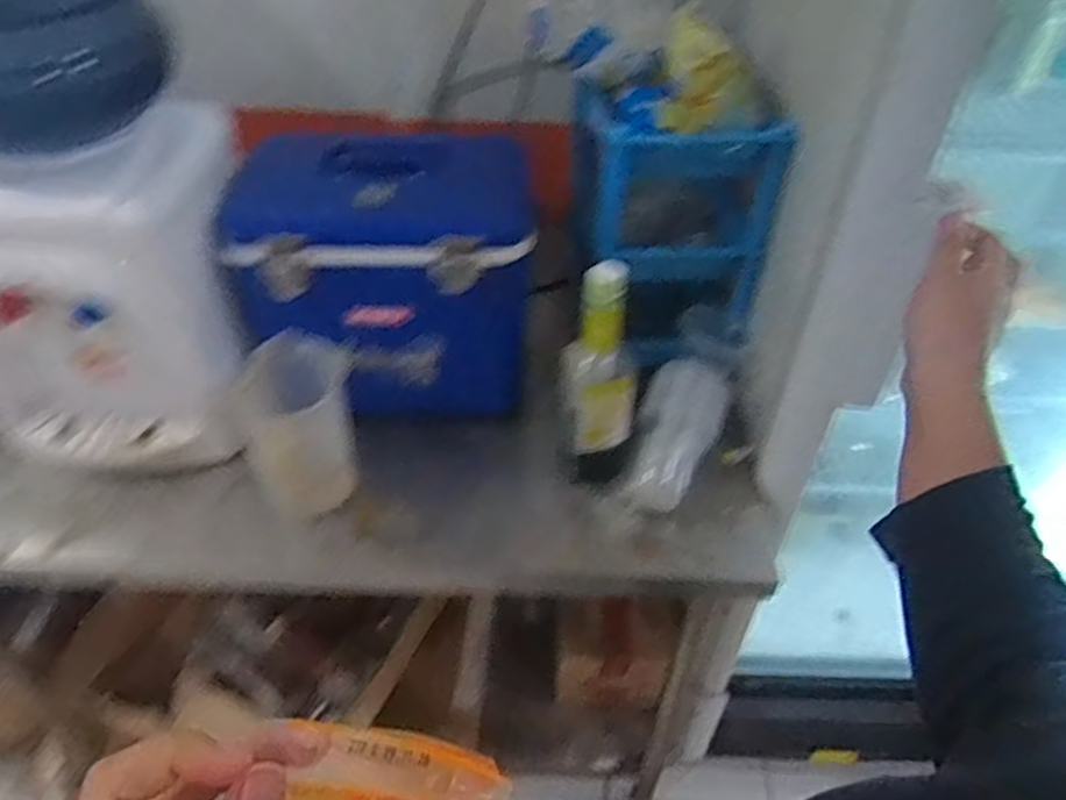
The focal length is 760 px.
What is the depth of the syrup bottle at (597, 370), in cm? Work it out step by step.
Opposite edges: (592, 265), (606, 452)
Physical size ~ 19.3 cm
Size in pixels = sqrt((606 - 592)**2 + (452 - 265)**2) = 188 px
Depth = focal length * physical size / size in pixels = 760 * 19.3 / 188 = 78.0 cm
